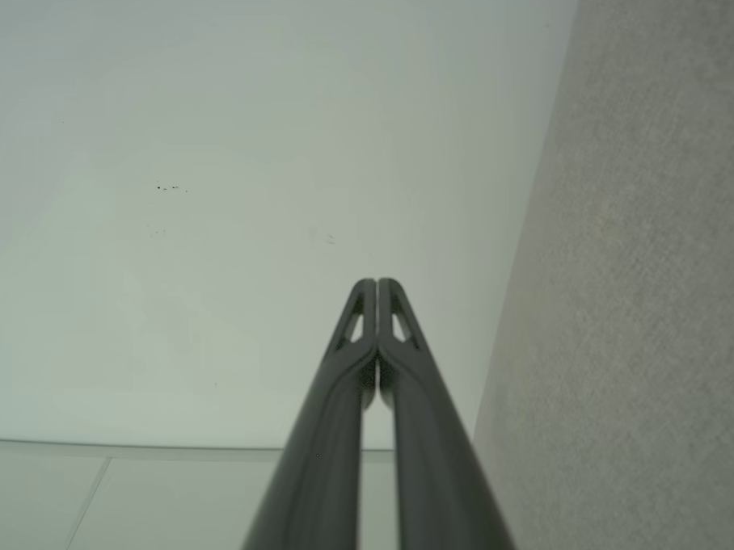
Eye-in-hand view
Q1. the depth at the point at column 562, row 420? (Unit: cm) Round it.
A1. 29 centimetres

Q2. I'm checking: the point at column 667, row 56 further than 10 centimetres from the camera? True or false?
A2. true

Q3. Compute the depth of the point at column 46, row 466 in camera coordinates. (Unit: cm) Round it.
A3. 85 centimetres

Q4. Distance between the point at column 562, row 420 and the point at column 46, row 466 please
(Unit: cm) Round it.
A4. 106 centimetres

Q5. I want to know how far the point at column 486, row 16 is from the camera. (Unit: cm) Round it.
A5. 46 centimetres

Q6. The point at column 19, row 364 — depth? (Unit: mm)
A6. 815 millimetres

